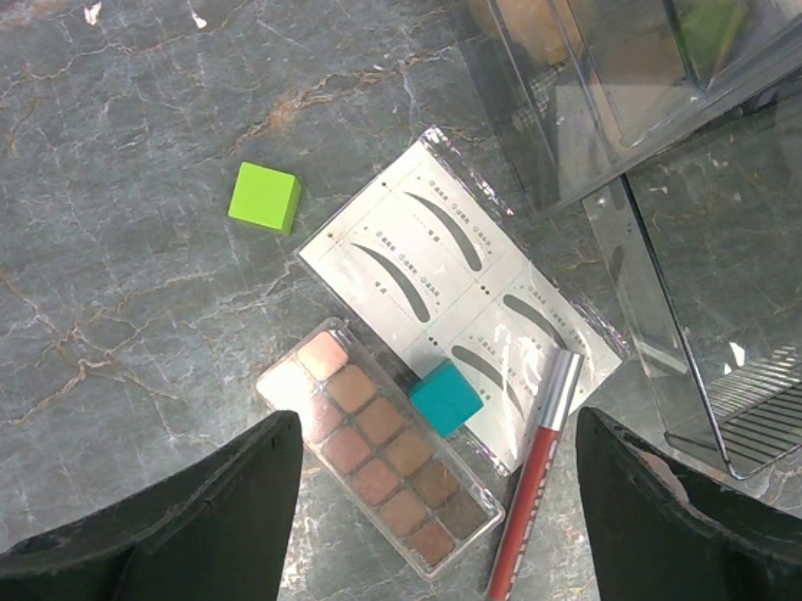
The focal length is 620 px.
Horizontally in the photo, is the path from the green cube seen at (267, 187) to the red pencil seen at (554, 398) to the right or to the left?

Right

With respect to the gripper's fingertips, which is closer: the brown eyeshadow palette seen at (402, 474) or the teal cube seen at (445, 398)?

The teal cube

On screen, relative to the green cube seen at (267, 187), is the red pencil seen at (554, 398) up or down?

Down

